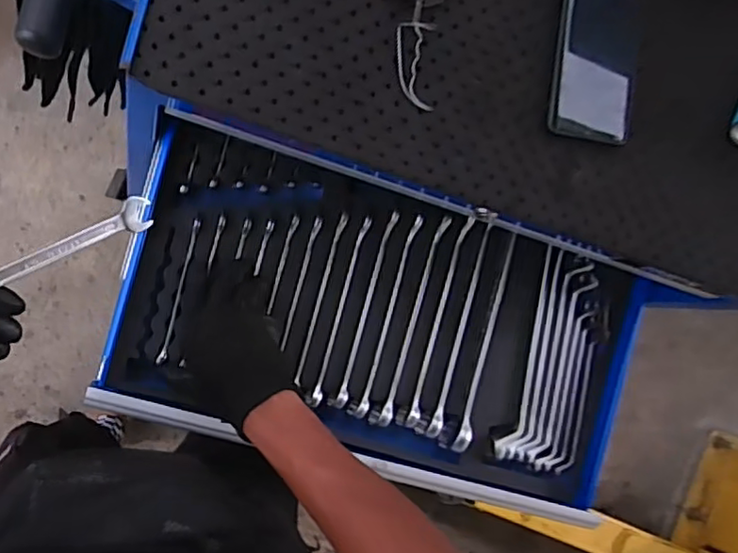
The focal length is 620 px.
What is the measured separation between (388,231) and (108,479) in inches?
15.59

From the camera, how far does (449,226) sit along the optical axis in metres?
0.732

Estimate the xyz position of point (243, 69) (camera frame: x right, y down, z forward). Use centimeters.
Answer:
(-10.2, -16.2, 49.1)

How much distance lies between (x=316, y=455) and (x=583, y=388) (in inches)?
16.91

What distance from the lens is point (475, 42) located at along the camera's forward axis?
56.9 centimetres

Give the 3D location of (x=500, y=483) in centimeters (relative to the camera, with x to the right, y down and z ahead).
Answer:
(15.1, 25.2, 76.9)

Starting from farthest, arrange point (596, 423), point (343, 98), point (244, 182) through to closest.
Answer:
point (596, 423) → point (244, 182) → point (343, 98)

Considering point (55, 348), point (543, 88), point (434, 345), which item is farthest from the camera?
point (55, 348)

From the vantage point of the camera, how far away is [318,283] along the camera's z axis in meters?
0.680

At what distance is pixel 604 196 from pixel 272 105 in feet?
1.030

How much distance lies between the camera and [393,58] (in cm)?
54.4

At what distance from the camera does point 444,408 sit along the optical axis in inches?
28.69

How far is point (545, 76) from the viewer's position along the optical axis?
23.33 inches

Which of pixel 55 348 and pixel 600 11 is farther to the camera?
pixel 55 348

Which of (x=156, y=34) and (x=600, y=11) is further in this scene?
(x=600, y=11)

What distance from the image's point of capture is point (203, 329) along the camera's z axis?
22.38 inches

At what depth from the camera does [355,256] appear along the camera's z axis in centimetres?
69.8

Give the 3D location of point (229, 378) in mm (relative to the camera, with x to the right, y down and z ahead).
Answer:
(-133, 97, 561)

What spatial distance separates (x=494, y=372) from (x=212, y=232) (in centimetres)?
36.4

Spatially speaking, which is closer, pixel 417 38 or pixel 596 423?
pixel 417 38

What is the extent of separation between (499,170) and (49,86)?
1.809ft

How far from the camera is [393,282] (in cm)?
71.5

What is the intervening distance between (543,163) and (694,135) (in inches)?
5.90
